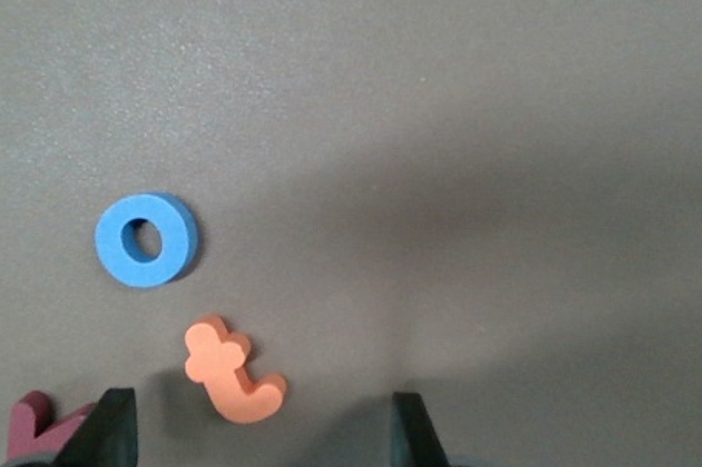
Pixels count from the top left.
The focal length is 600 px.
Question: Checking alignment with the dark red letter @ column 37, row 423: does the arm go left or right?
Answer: left

